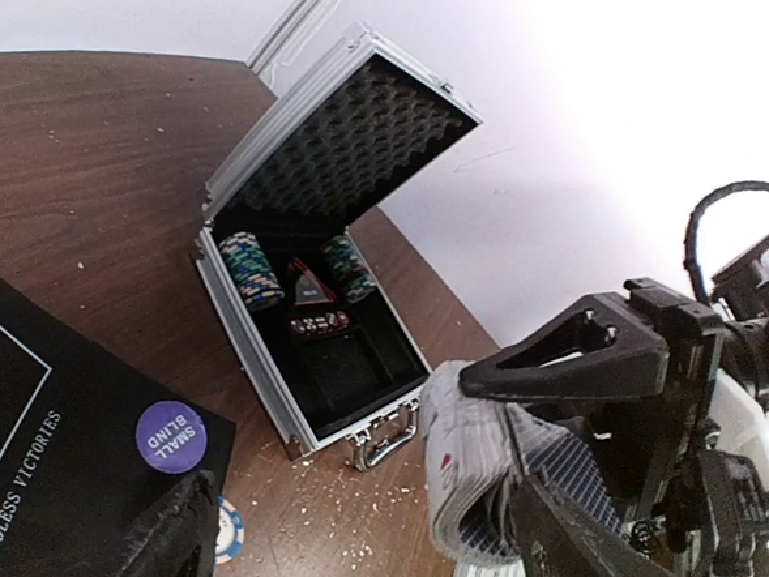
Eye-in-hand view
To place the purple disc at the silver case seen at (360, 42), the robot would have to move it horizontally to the right in the image.
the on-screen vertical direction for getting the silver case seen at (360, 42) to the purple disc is down
